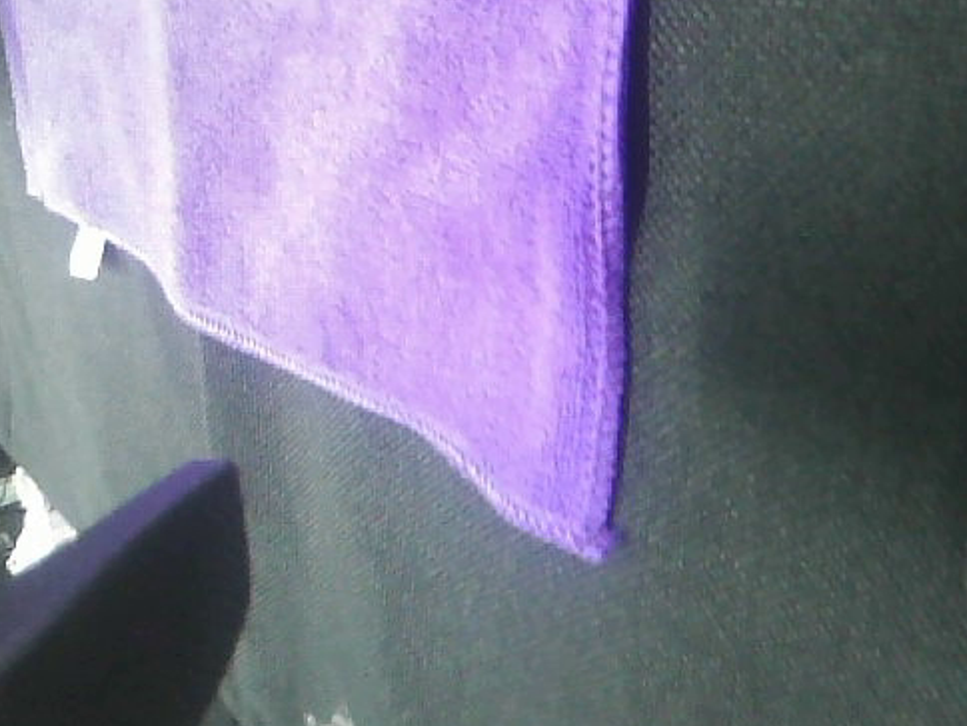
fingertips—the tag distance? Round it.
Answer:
29 centimetres
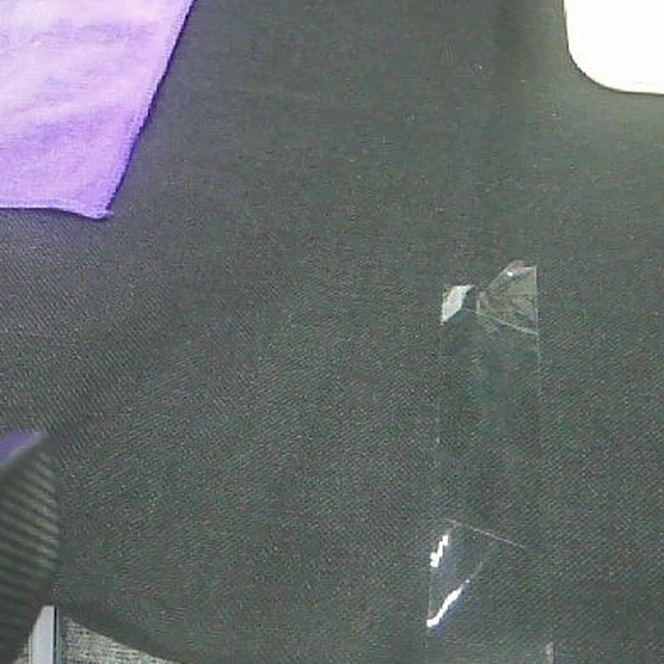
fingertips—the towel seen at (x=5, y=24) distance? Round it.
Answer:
45 centimetres
